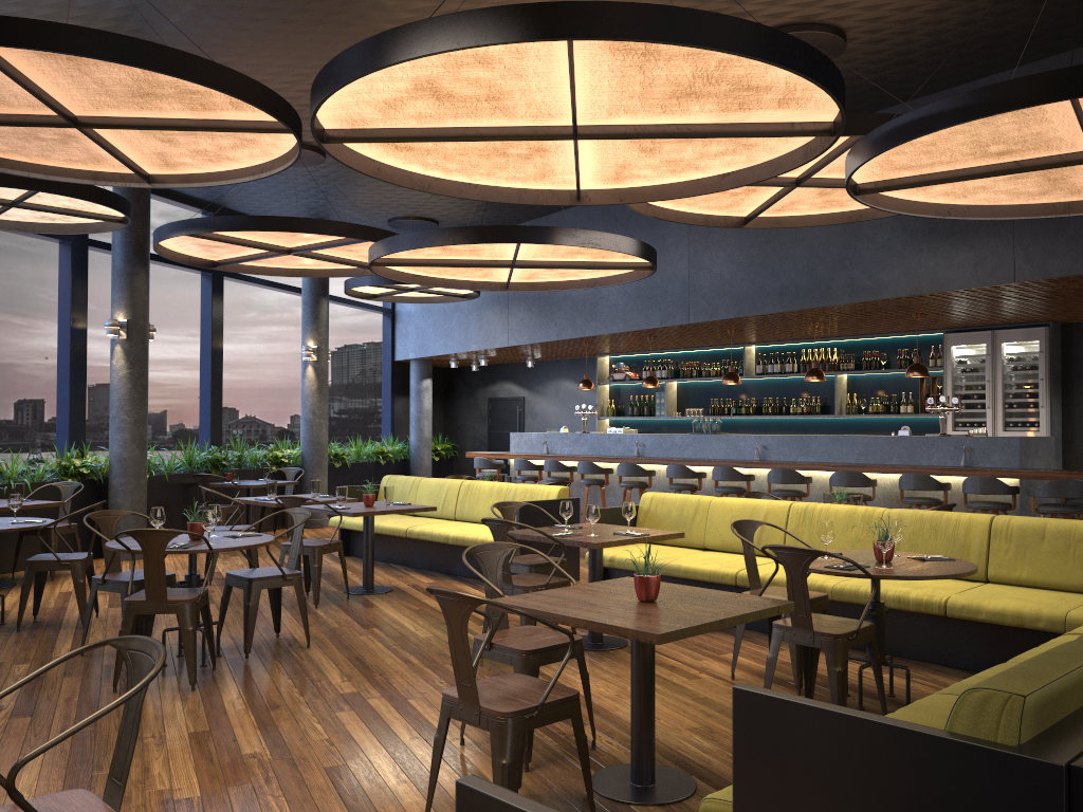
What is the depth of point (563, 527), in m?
6.702
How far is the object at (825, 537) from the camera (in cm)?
517.8
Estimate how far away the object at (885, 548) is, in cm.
485.0
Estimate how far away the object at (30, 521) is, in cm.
697.7
